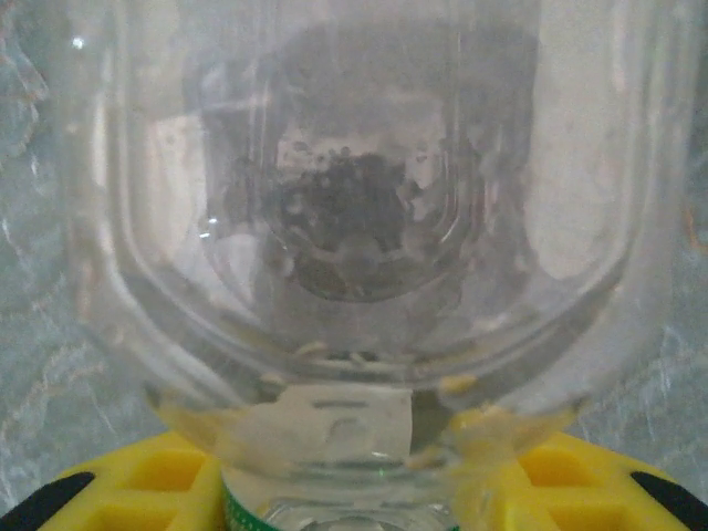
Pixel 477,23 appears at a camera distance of 3.5 inches.
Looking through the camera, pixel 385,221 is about 3.5 inches away.
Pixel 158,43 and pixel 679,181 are 4.4 inches apart.
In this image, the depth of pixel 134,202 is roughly 3.5 inches.
